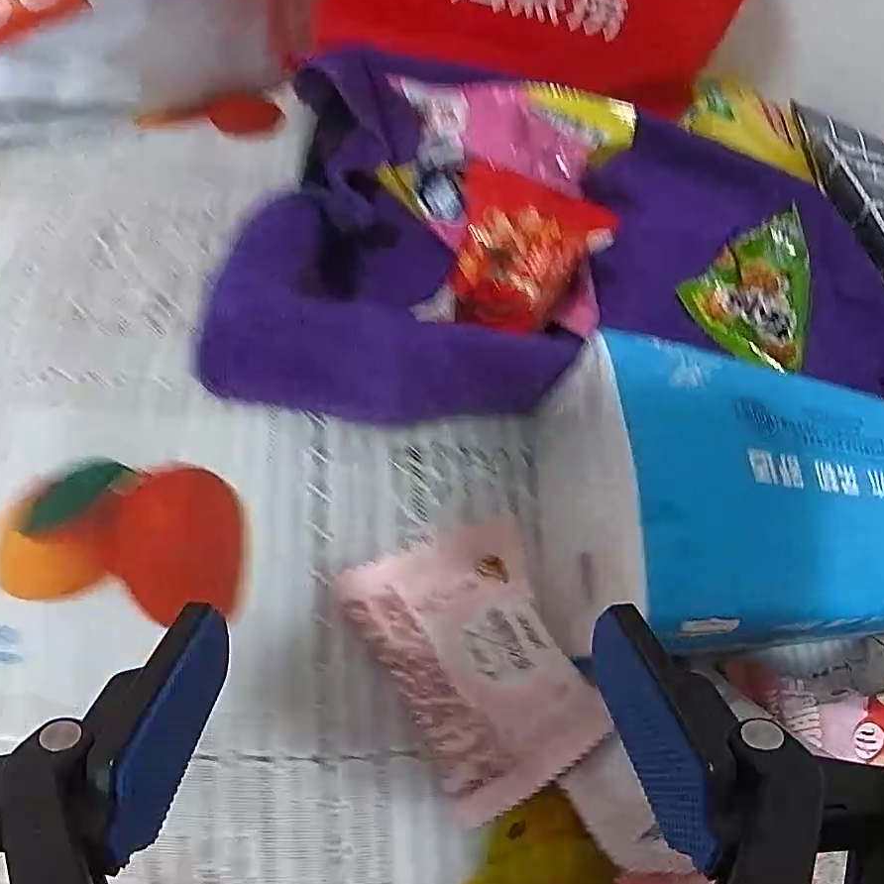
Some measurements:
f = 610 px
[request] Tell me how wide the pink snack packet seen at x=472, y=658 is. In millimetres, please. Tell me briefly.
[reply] Measured across, the pink snack packet seen at x=472, y=658 comes to 43mm.
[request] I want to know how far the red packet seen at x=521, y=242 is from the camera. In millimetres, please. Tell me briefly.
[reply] The red packet seen at x=521, y=242 appears at a camera distance of 199mm.
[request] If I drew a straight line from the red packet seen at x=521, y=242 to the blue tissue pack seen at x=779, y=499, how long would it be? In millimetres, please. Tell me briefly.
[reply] The red packet seen at x=521, y=242 and the blue tissue pack seen at x=779, y=499 are 119mm apart.
